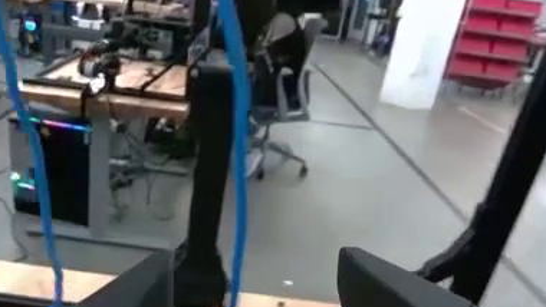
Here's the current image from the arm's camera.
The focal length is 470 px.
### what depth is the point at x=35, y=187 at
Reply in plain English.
About 2.30 m from the camera.

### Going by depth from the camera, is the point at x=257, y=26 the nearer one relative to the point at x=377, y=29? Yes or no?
Yes

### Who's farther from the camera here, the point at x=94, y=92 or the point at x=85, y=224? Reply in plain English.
The point at x=85, y=224 is more distant.

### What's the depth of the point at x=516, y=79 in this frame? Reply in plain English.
5.78 m, roughly.

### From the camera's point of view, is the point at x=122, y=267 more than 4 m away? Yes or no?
No

